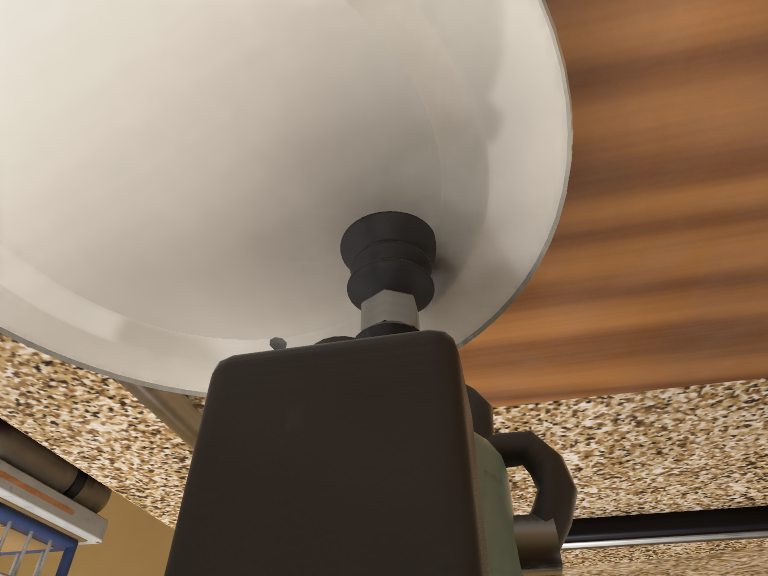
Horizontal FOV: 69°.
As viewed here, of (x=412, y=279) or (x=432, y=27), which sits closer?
(x=432, y=27)

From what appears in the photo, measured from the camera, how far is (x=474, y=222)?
0.403 ft

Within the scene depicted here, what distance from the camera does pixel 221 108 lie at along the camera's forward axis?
4.27 inches

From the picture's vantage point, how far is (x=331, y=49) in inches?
3.90

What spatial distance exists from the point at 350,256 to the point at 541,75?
59 millimetres

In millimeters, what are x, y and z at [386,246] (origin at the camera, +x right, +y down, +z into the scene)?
(1, -9, 124)

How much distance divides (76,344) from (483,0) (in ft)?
0.465

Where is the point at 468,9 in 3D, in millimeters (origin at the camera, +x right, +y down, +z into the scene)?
(13, -44, 89)

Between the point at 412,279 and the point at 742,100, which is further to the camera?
the point at 742,100

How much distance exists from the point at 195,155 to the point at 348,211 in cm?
3.5

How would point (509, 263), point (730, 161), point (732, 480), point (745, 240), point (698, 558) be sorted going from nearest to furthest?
point (509, 263) < point (730, 161) < point (745, 240) < point (732, 480) < point (698, 558)

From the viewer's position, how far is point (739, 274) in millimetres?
317

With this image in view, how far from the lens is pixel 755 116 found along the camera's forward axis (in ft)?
0.787

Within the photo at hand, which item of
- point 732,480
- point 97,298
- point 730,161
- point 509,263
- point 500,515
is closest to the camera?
point 500,515

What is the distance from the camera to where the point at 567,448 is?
1.770 ft

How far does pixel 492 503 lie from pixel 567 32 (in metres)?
0.192

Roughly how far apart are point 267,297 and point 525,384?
299 mm

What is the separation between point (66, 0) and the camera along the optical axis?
0.094 m

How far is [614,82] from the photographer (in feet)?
0.749

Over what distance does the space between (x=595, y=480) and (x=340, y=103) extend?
0.597 meters

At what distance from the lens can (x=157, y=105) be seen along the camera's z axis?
0.108 metres

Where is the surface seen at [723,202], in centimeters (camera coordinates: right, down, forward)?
(16.9, -4.3, 27.6)

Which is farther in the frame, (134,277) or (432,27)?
(134,277)
